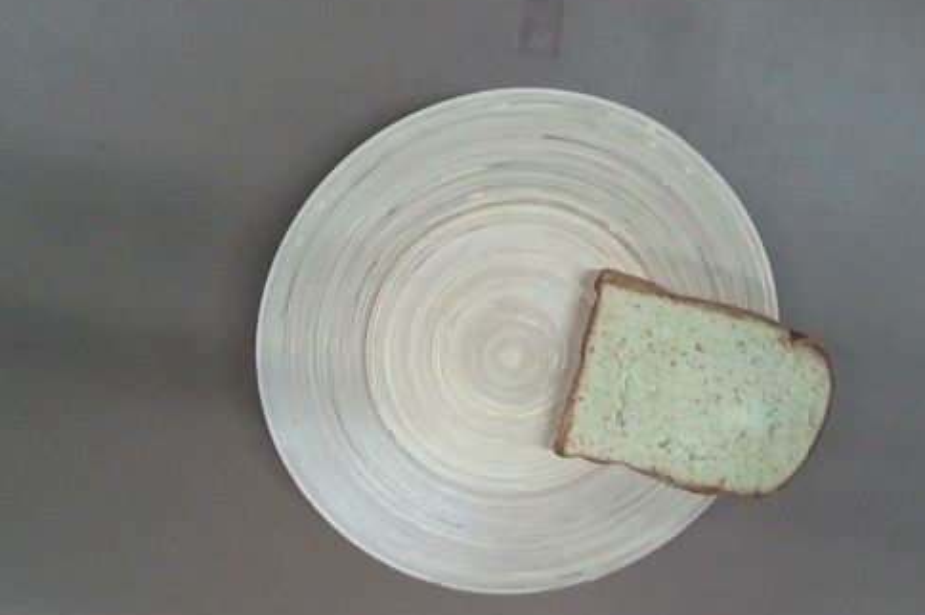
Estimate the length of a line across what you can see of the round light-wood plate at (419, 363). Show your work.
Physical size ≈ 30.2 cm
Edge pixels: (421, 579), (592, 97)
Size in pixels = √((592 − 421)² + (579 − 97)²) = 511 px
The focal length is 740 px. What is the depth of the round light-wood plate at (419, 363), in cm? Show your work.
Distance = focal length × physical size ÷ size in pixels = 740 × 30.2 ÷ 511 = 43.7 cm
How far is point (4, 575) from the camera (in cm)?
49.9
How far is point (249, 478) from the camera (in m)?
0.486
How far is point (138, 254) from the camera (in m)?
0.431
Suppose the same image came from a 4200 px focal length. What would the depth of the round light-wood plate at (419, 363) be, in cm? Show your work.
Distance = focal length × physical size ÷ size in pixels = 4200 × 30.2 ÷ 511 = 248.2 cm
